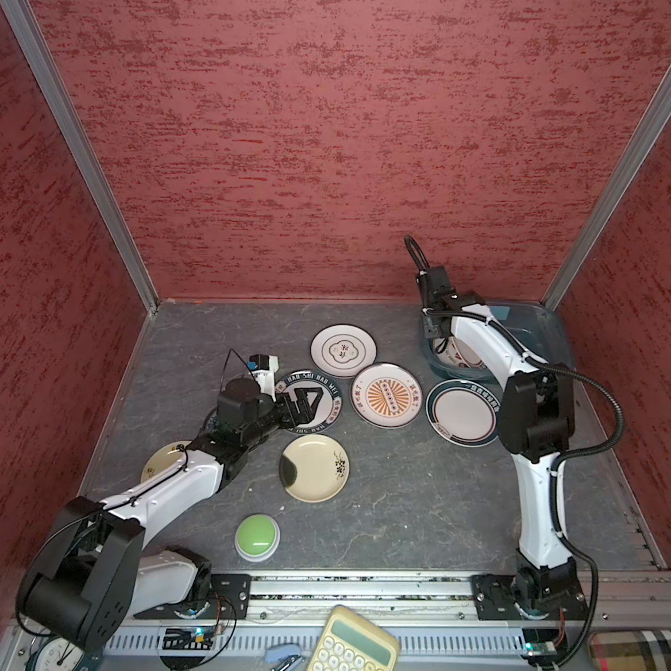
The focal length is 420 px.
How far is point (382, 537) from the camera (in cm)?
82.5
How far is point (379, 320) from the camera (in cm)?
122.0
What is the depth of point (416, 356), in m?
1.120
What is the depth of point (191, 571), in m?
0.634
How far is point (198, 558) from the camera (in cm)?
66.5
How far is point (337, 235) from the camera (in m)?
1.096
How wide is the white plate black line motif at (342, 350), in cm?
17.9
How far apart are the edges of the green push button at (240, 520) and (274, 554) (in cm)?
9.3
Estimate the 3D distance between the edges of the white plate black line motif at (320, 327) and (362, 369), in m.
0.167
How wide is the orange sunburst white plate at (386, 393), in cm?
17.8
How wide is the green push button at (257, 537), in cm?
8.5
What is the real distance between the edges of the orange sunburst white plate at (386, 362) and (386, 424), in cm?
16.5
